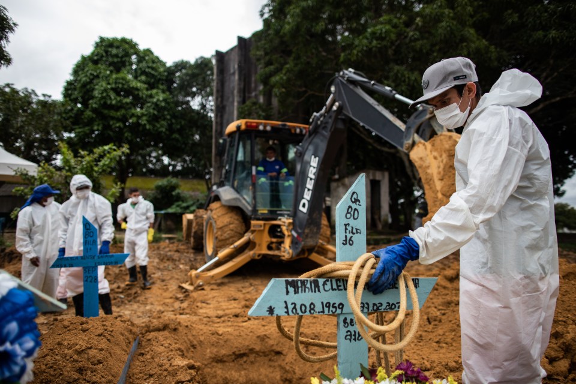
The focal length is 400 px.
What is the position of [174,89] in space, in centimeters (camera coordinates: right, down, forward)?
(-529, -476, 1870)

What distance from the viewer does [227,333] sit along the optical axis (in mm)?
3955

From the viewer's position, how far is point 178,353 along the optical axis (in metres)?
3.12

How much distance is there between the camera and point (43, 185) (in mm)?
4773

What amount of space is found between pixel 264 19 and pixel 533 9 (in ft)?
22.2

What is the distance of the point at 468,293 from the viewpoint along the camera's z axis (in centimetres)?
183

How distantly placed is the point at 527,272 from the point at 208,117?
18.3 metres

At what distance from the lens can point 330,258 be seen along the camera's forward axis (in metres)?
7.74

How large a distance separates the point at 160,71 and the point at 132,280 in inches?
494

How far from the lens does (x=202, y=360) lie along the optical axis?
11.4ft

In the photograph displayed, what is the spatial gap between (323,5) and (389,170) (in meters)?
7.12

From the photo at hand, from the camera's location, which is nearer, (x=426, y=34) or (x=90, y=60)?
(x=426, y=34)

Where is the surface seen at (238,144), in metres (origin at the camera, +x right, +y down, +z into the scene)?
(-0.86, -0.82, 7.01)

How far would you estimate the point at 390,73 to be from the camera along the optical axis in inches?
336

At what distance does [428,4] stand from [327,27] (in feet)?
7.74

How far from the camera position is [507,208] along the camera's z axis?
1.76m

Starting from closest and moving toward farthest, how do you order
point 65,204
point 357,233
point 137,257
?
point 357,233, point 65,204, point 137,257

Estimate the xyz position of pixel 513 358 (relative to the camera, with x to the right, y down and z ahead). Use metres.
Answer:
(0.96, 0.71, 1.71)

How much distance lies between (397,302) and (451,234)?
44 centimetres

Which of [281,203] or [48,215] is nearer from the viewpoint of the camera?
[48,215]

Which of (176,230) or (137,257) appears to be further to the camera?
(176,230)

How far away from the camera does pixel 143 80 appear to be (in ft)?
54.3

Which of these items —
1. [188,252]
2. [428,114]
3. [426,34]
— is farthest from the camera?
[188,252]
